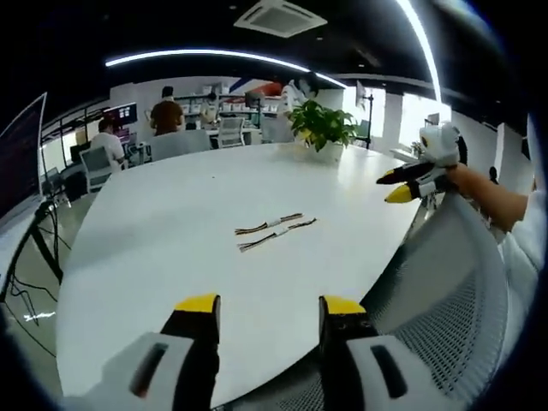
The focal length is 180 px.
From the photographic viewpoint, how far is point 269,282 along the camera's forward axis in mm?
249

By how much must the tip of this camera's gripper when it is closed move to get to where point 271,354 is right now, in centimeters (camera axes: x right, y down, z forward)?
(0.1, 10.4, 2.9)

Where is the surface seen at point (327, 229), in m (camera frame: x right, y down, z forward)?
(0.118, 0.034, 0.374)

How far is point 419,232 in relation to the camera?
0.29 m

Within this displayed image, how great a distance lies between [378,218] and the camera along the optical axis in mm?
419

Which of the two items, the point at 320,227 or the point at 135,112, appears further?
the point at 135,112

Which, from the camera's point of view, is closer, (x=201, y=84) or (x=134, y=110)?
(x=134, y=110)

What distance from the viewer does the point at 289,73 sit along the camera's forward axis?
15.818ft

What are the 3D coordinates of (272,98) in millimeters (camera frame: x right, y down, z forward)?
(23, -3838, 5163)

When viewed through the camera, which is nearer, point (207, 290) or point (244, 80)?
point (207, 290)

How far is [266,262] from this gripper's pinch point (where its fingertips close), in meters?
0.16

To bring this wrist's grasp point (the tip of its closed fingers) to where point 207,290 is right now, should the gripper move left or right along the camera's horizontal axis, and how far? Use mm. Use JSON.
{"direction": "left", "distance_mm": 88}

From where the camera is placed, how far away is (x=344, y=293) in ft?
0.75

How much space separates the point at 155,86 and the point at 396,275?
6288 mm

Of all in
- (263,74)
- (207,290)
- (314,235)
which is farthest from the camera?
(263,74)

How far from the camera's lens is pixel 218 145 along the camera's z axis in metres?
2.83

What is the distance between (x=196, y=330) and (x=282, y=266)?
223mm

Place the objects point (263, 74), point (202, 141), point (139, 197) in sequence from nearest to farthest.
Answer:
point (139, 197), point (202, 141), point (263, 74)

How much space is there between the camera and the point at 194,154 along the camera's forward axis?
1.05 metres

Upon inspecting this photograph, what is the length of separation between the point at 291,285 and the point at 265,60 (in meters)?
5.51

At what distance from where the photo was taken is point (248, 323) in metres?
0.19

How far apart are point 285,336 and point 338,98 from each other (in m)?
7.20

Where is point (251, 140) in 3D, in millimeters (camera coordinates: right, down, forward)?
(-396, -1380, 3253)

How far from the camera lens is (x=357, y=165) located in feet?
3.07

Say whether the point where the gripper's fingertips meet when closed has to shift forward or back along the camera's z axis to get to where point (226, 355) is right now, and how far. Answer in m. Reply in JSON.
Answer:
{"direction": "forward", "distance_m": 0.023}

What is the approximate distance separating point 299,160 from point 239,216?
24.44 inches

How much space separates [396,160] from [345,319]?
1.85 m
